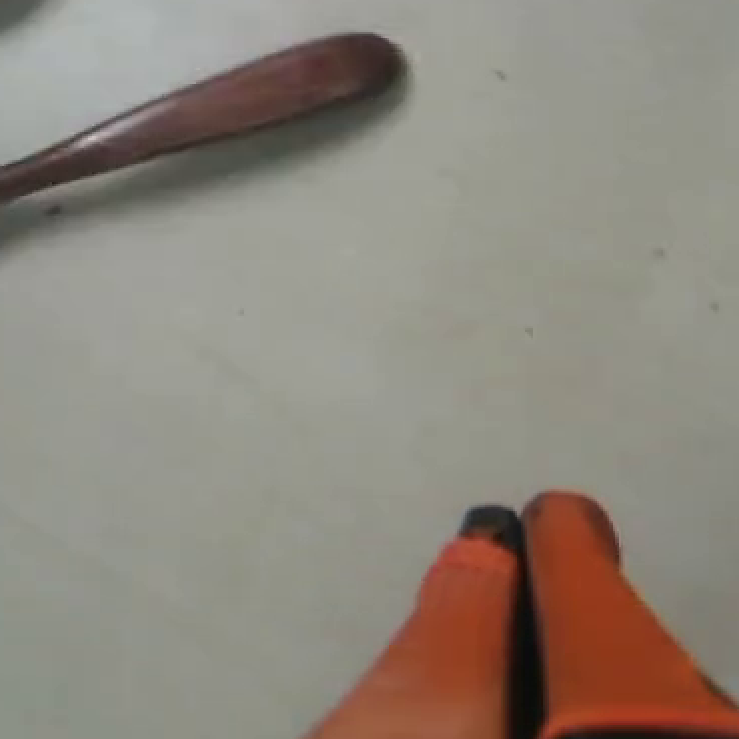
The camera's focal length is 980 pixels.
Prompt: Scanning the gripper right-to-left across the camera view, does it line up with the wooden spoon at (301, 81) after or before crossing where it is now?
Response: After.

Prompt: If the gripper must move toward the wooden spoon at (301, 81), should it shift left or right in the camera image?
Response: Left.

